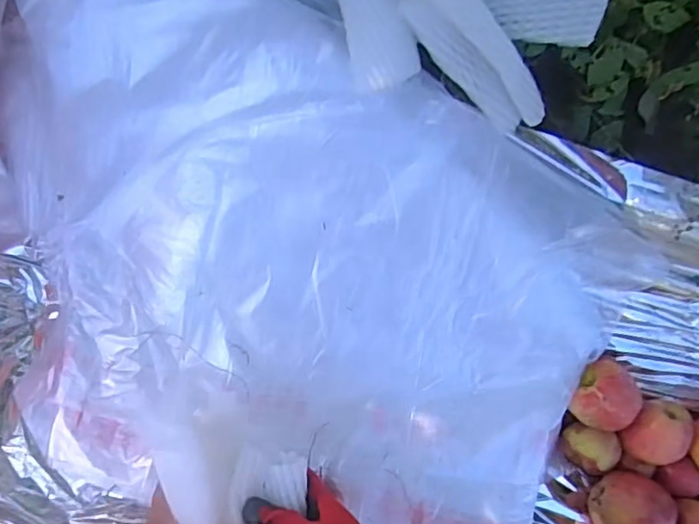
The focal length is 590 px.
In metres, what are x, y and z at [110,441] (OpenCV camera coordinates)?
(-0.252, 0.189, 0.588)

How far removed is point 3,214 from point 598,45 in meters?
0.594

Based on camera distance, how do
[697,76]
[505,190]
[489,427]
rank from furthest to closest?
[489,427] → [505,190] → [697,76]

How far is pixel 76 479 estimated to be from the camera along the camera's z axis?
580mm

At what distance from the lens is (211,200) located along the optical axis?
604 mm

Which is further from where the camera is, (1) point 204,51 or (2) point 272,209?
(2) point 272,209

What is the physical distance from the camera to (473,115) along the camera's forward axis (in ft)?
1.795

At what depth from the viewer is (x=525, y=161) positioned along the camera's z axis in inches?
22.03

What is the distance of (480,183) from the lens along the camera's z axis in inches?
22.91

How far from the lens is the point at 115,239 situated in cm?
62.8

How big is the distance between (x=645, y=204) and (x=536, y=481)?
310 mm

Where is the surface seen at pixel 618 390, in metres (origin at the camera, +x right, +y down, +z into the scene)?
(0.271, 0.132, 0.608)

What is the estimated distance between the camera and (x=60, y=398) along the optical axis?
0.601 m

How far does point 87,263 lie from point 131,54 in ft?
0.756

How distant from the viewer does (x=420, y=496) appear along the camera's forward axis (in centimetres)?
61.9

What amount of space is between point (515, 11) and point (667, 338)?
38.8 centimetres

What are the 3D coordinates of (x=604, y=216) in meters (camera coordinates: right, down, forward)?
(0.236, -0.040, 0.571)

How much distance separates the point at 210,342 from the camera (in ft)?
2.045

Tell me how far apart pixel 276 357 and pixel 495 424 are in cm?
24.8

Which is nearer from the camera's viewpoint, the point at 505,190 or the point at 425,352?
the point at 505,190

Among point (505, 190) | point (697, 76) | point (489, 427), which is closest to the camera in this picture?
point (697, 76)

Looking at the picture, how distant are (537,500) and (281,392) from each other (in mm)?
311

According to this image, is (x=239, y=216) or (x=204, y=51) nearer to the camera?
(x=204, y=51)
